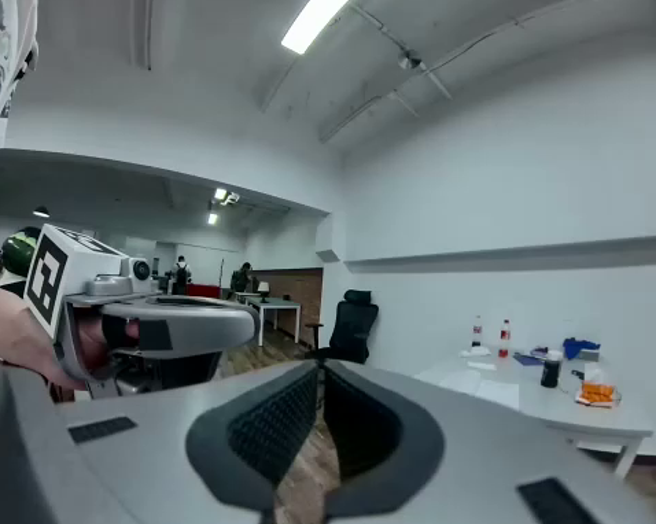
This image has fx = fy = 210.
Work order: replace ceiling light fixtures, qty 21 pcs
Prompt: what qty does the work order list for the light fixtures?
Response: 21 pcs

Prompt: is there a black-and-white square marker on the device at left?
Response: Yes, there's one on the white cube.

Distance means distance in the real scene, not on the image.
Prompt: how far between the point at (164, 235) and the point at (294, 343)
Response: 14.8 feet

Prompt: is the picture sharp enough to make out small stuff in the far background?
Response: Not really, the far background is soft and low in detail.

Prompt: does the point at (481, 383) sit closer to the lens than the point at (481, 104) does
(yes/no)
Response: yes

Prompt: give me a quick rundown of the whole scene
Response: Wide-angle view inside a white-walled room, with grey gripper jaws across the bottom and a second gripper-like device with a marker cube on the left. A white table with assorted items stands on the right, and an office chair is near the middle. An opening behind leads to another area with people and more furniture.

